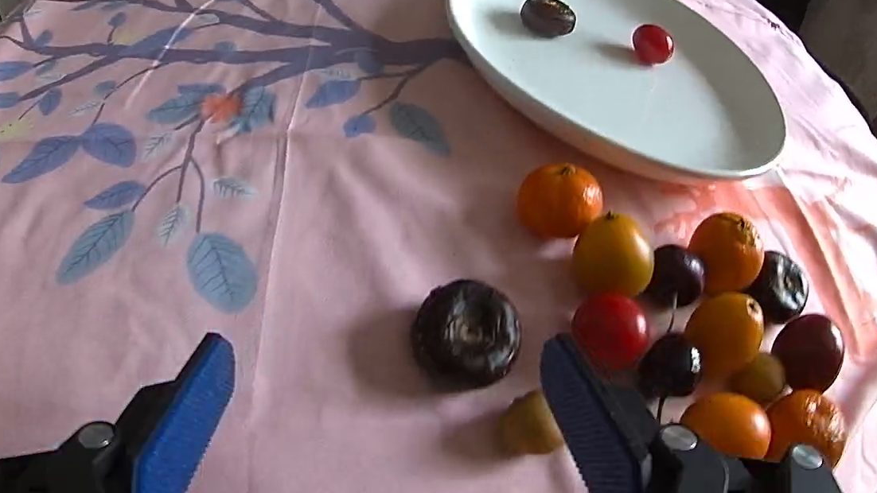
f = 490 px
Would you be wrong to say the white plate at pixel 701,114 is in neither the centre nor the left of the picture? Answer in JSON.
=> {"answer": "no"}
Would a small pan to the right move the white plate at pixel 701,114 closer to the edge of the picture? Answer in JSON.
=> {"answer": "no"}
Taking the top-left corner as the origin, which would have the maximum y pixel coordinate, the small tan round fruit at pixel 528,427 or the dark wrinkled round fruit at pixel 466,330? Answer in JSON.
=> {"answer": "the small tan round fruit"}
